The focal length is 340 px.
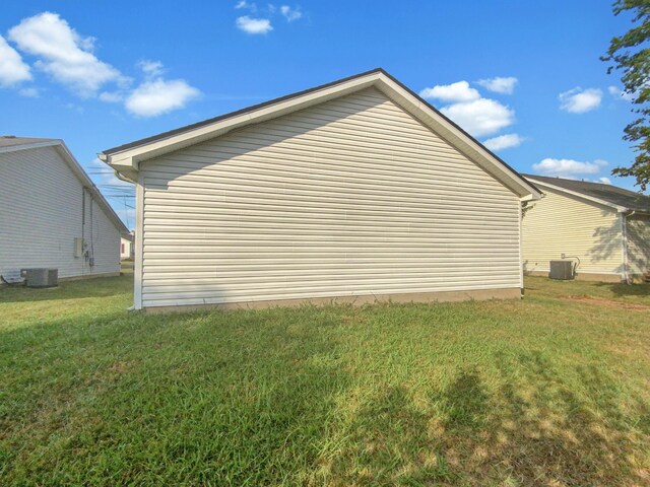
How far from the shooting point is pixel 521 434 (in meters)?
2.62

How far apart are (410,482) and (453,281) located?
6.81m

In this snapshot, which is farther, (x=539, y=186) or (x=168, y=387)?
(x=539, y=186)

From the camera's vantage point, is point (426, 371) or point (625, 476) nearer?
point (625, 476)

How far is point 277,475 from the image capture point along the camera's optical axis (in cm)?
211

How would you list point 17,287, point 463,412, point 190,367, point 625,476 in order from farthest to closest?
point 17,287 → point 190,367 → point 463,412 → point 625,476

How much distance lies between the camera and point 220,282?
6.50 metres

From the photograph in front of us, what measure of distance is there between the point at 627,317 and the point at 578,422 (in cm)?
587

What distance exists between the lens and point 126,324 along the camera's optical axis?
527 cm

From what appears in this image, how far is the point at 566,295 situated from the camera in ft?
34.7

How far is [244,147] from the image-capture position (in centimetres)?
676

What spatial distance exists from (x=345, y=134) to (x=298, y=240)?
2.58 m

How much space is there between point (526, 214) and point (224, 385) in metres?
19.3

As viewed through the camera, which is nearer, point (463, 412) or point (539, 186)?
point (463, 412)

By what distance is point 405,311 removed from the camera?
662cm

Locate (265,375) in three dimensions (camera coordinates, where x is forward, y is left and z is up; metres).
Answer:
(3.34, 0.58, -1.28)

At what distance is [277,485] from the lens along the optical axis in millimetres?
2041

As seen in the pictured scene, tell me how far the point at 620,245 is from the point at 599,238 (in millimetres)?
827

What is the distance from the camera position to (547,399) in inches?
124

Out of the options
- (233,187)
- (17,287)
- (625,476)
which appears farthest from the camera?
(17,287)

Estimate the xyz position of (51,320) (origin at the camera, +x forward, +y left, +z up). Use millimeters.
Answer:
(5965, 4736, -1327)

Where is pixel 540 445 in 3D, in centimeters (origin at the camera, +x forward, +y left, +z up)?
(251, -157, -147)

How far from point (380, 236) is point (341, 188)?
4.56ft
